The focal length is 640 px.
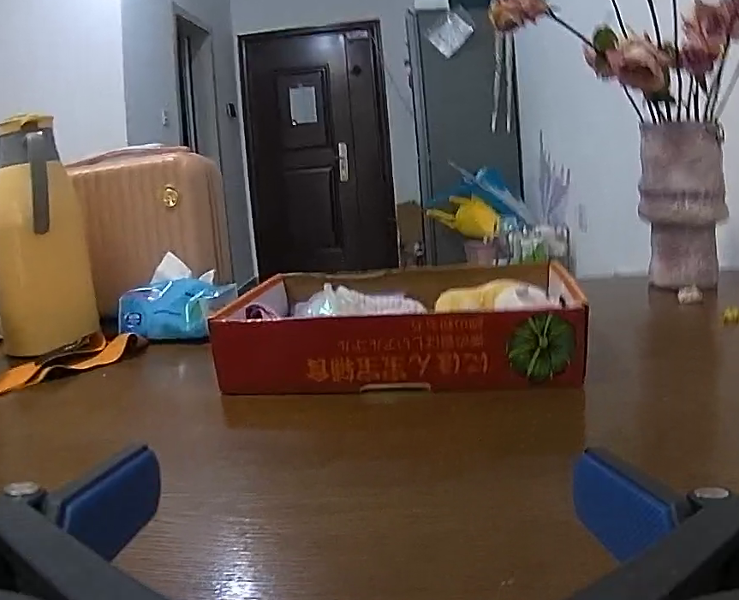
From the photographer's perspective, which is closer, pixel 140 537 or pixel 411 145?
pixel 140 537

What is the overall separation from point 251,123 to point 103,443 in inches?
188.41

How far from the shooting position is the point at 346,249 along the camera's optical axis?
509.6 cm

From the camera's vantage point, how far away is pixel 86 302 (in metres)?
0.772

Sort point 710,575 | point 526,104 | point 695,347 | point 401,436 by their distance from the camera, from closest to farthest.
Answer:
point 710,575, point 401,436, point 695,347, point 526,104

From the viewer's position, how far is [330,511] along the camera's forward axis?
34.7 centimetres

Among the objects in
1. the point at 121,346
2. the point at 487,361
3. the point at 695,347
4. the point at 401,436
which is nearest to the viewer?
the point at 401,436

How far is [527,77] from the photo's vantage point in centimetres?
287.4

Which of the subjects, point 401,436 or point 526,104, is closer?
point 401,436

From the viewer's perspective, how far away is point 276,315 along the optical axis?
70.9 centimetres

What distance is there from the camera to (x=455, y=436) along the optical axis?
1.422 feet

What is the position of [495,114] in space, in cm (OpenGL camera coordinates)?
(65.7, 97.1, -319.2)

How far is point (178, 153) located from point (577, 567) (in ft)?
2.512

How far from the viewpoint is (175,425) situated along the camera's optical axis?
489 mm

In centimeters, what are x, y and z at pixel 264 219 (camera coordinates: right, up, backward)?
(-84.8, 64.8, -507.0)

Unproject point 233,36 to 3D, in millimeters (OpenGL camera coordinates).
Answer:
(-1099, 2130, -4763)

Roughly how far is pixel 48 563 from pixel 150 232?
2.723ft

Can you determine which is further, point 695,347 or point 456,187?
point 456,187

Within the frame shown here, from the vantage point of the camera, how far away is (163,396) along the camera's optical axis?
1.830 ft

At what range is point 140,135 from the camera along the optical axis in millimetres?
3025

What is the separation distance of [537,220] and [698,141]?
220.6 centimetres

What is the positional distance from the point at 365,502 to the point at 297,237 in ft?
15.775

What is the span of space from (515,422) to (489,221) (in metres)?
2.477
